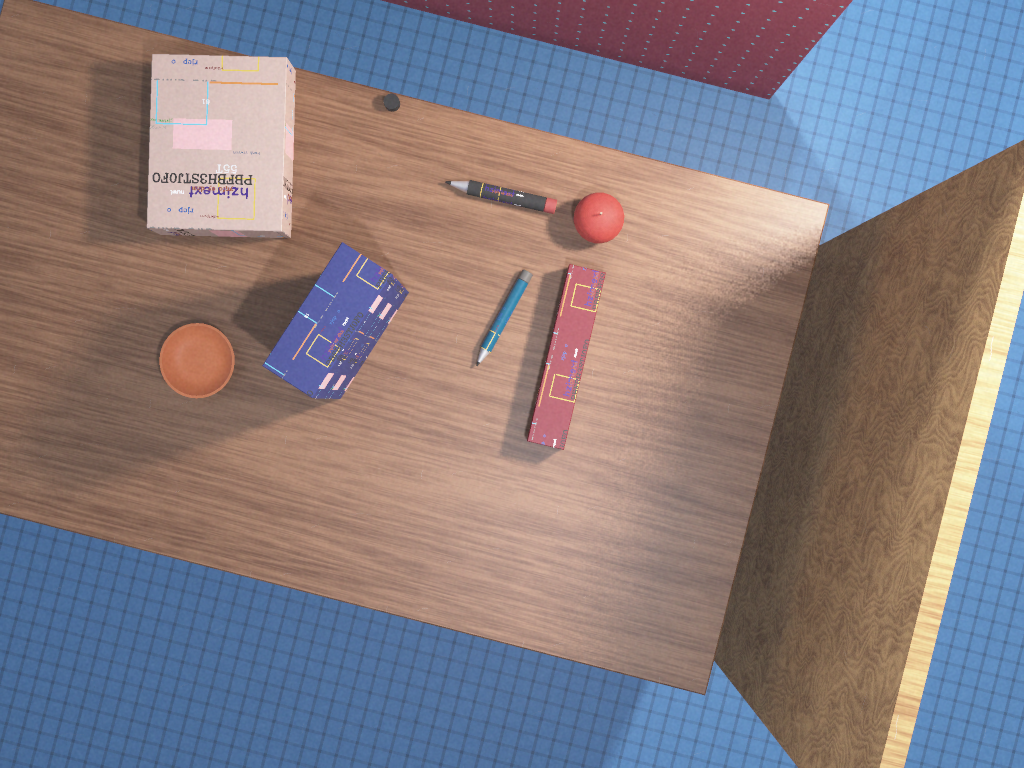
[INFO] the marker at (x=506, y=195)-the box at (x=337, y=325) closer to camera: box
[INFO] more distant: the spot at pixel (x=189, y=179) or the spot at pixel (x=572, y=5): spot at pixel (x=572, y=5)
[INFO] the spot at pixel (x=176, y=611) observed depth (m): 2.2
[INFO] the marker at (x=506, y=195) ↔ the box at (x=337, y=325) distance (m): 0.3
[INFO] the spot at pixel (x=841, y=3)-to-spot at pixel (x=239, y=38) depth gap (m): 0.5
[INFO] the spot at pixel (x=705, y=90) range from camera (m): 2.2
